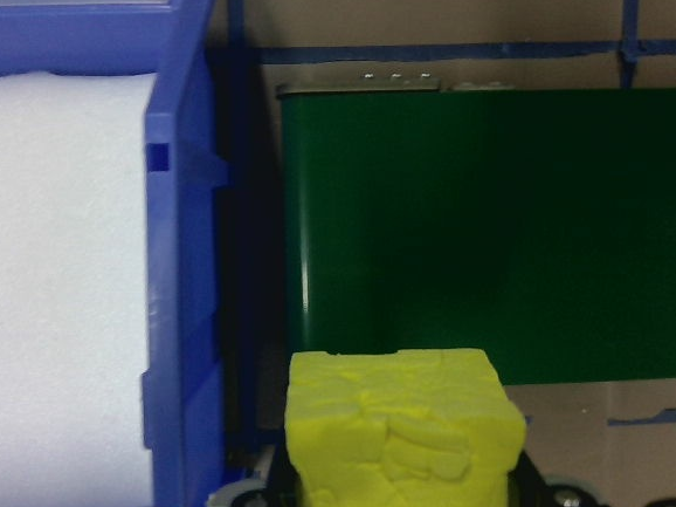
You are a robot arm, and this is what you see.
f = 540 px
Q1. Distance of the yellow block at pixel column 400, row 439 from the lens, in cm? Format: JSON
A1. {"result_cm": 12.8}

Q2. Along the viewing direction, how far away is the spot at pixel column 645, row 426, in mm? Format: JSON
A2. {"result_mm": 350}

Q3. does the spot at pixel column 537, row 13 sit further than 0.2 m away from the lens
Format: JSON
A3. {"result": true}

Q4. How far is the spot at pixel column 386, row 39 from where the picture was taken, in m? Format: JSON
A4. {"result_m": 0.325}

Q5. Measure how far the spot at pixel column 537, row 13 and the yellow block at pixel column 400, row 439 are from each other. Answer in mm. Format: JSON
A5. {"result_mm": 291}

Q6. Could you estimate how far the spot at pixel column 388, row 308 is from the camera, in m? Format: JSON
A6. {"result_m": 0.268}

